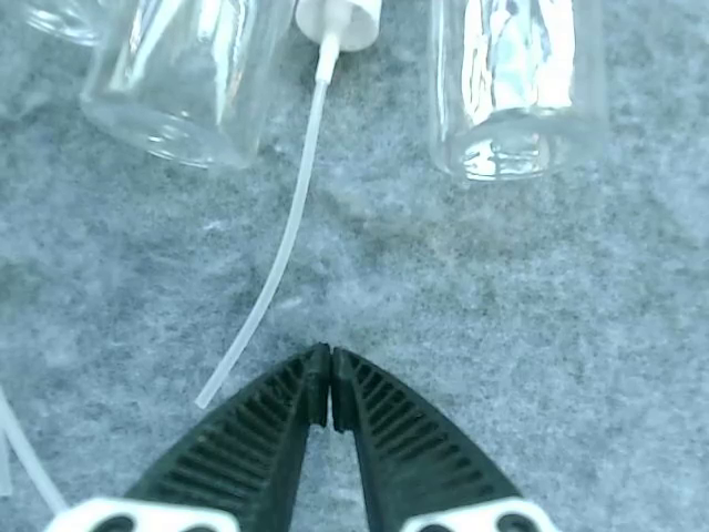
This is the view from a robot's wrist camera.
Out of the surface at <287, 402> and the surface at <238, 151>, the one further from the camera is the surface at <238, 151>.
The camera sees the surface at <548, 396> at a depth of thirteen centimetres.
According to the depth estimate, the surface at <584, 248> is fourteen centimetres from the camera.
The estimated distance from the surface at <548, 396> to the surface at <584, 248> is four centimetres.
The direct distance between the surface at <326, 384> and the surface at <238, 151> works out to seven centimetres.
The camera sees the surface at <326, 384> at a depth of twelve centimetres.
